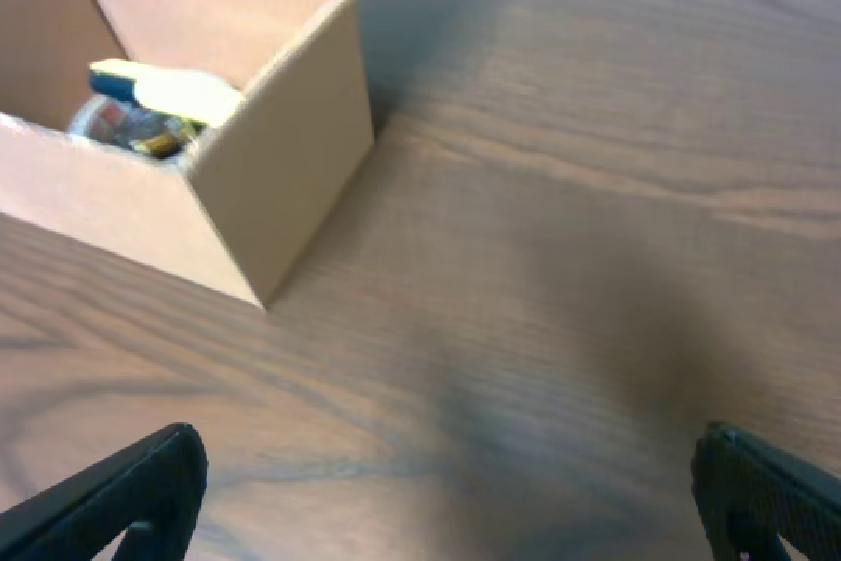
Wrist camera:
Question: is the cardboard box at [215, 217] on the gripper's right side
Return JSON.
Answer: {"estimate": false}

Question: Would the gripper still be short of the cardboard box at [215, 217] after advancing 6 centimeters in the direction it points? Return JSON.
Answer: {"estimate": true}

